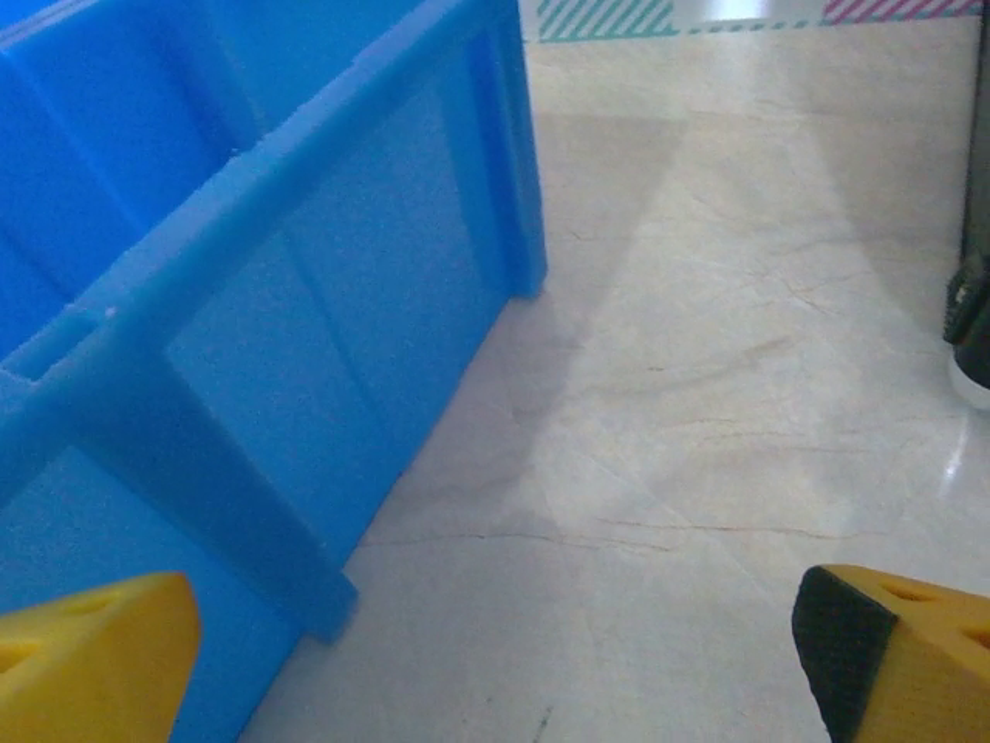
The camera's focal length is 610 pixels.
> what's the forward distance to the black upright case at [973, 308] from the fingertips along the gripper's pointing direction
About 8.0 cm, forward only.
> For the gripper to line up with the black upright case at [973, 308], what vertical move in the tool frame is needed?
I'd say 1.9 cm up.
> How far laterally do the gripper fingers have to travel to be aligned with the black upright case at [973, 308]?
Looks like 12.4 cm right.
